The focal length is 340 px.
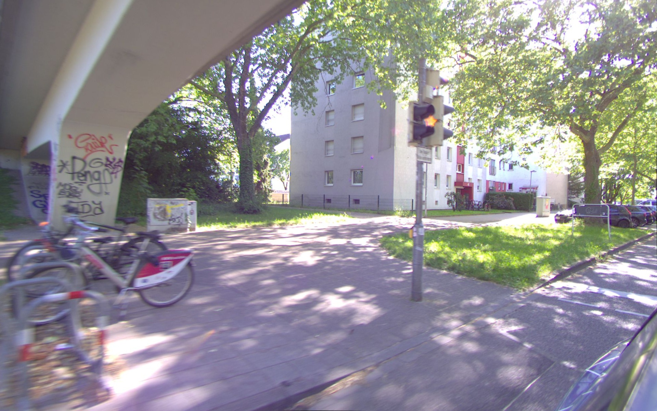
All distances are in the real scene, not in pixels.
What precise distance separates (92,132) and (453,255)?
10043 millimetres

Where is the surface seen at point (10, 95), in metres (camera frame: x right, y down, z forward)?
(-9.46, -3.09, 10.26)

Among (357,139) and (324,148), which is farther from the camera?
(324,148)

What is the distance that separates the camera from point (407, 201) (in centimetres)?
2843

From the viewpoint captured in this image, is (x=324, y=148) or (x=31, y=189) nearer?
(x=31, y=189)

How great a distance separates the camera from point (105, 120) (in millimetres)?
8914

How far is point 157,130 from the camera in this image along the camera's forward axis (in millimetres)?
18508

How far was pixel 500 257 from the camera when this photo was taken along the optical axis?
7976 mm

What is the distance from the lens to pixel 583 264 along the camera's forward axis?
26.3ft

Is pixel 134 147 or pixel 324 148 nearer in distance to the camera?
pixel 134 147

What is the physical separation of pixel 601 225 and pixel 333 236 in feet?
52.2

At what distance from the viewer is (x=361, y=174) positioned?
1183 inches

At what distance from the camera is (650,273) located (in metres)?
7.40

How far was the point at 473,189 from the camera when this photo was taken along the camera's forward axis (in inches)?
1438

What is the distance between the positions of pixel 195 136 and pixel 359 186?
46.5ft

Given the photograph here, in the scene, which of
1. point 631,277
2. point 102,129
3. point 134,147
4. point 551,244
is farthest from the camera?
point 134,147

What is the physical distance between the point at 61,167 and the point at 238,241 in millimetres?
5327

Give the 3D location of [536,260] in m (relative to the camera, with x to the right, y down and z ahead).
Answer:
(4.75, 1.26, 7.60)

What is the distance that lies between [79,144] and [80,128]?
0.51 m

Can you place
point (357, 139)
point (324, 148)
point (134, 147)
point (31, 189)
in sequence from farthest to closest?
point (324, 148), point (357, 139), point (134, 147), point (31, 189)

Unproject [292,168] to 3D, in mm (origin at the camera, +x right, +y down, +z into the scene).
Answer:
(-3375, -3357, 35720)

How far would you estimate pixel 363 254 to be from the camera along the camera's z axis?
802 cm

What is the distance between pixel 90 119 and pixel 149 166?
1073 cm
